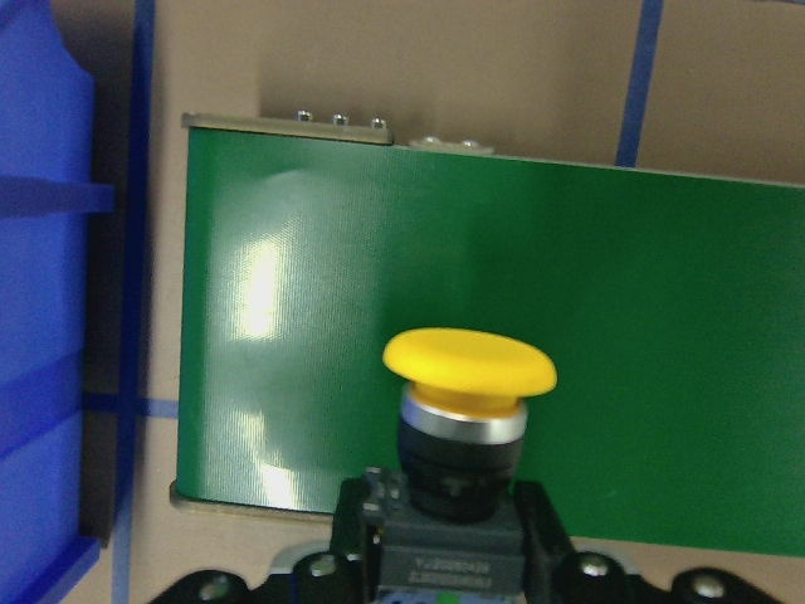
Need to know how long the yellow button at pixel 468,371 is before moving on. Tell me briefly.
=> Around 0.045 meters, longest side.
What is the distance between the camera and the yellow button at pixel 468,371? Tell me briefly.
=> 0.141 meters or so.
